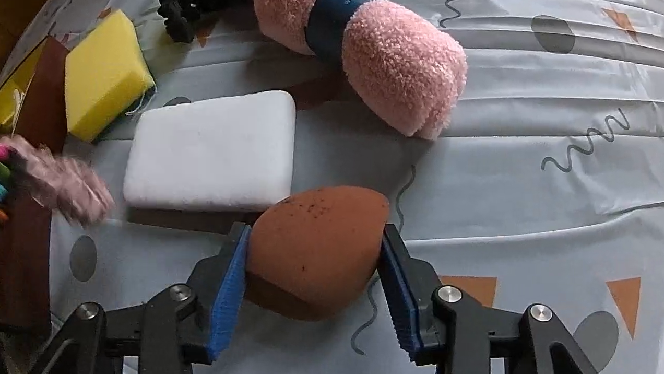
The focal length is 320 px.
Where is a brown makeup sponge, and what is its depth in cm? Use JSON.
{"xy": [313, 248], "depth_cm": 10.0}
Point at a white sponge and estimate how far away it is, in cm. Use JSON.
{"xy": [215, 153], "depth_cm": 14.7}
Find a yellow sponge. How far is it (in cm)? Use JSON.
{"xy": [107, 73], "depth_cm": 18.7}
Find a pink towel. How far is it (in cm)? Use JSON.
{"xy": [406, 69], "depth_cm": 11.4}
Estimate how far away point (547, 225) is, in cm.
11.1
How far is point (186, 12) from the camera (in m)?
0.20
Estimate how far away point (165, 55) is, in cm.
22.1
